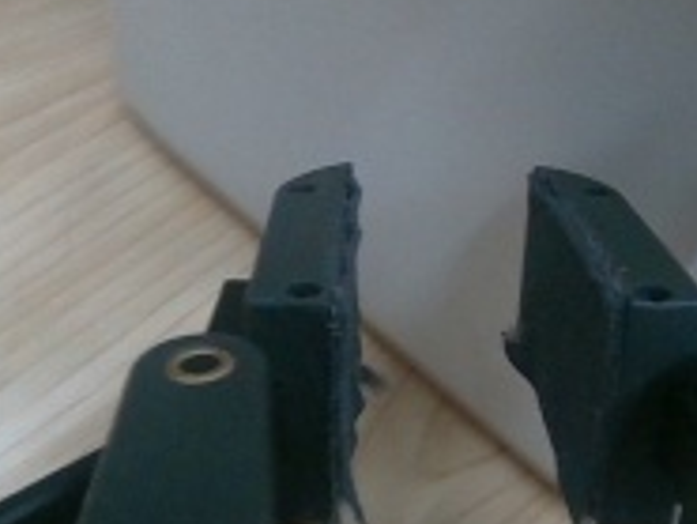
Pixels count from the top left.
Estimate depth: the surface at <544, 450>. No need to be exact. 14 cm
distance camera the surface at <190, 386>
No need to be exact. 7 cm
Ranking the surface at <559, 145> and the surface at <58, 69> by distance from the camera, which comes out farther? the surface at <58, 69>
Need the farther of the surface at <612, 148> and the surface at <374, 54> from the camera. the surface at <374, 54>
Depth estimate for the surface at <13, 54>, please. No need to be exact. 20 cm
